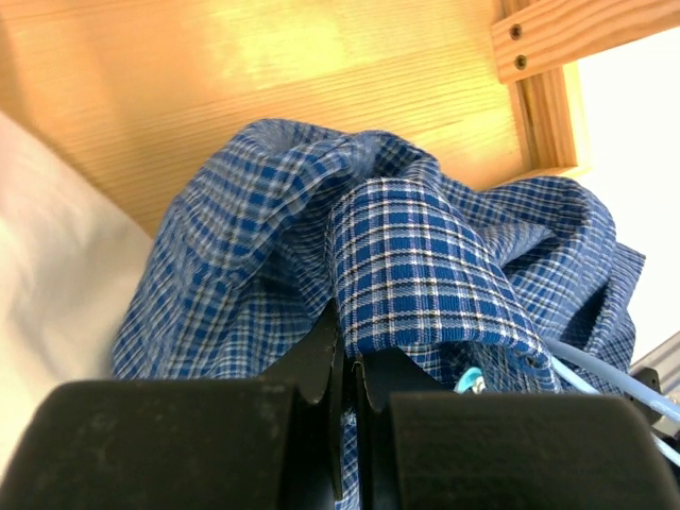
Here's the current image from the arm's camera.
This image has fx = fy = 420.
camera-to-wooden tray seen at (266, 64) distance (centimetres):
27
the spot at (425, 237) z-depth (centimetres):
11
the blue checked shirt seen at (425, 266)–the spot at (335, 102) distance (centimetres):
22
